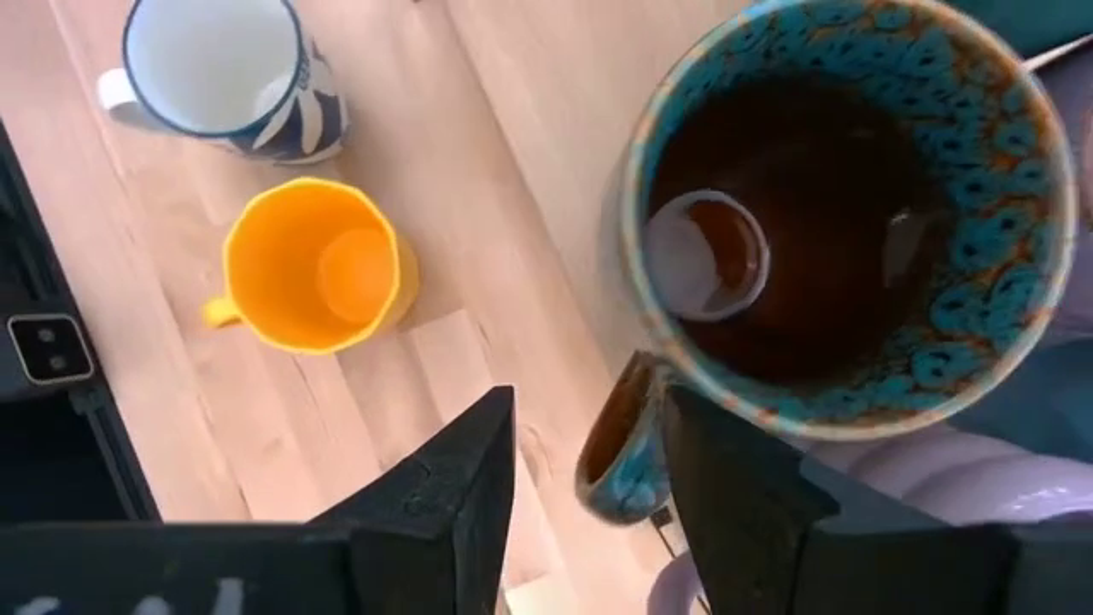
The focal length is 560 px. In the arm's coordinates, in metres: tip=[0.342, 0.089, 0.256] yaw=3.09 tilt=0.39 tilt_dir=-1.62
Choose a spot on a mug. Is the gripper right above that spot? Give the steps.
Mug: at (226, 79)
Where the gripper would land: (560, 350)
Gap right in the picture ≈ -0.170 m
Gap up in the picture ≈ 0.140 m
Picture right, in the arm's axes = (cos(yaw), sin(yaw)) = (cos(3.09), sin(3.09)) = (-0.999, 0.052)
Picture up, in the arm's axes = (-sin(yaw), cos(yaw)) = (-0.052, -0.999)
Move = gap right · picture right + gap up · picture up = -0.170 · (-0.999, 0.052) + 0.140 · (-0.052, -0.999) = (0.163, -0.149) m
Goal = tip + move = (0.342, 0.089) + (0.163, -0.149) = (0.505, -0.060) m
Distance to move = √(0.163² + (-0.149)²) = 0.221 m
Lined up (within 0.02 m)? 0.221 ≥ 0.02, so no
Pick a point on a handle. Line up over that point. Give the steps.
Handle: at (222, 316)
Where the gripper would land: (560, 350)
Gap right in the picture ≈ -0.182 m
Gap up in the picture ≈ 0.022 m
Picture right, in the arm's axes = (cos(yaw), sin(yaw)) = (cos(3.09), sin(3.09)) = (-0.999, 0.052)
Picture up, in the arm's axes = (-sin(yaw), cos(yaw)) = (-0.052, -0.999)
Move = gap right · picture right + gap up · picture up = -0.182 · (-0.999, 0.052) + 0.022 · (-0.052, -0.999) = (0.181, -0.031) m
Goal = tip + move = (0.342, 0.089) + (0.181, -0.031) = (0.523, 0.058) m
Distance to move = √(0.181² + (-0.031)²) = 0.184 m
Lined up before the move (within 0.02 m)? 0.184 ≥ 0.02, so no
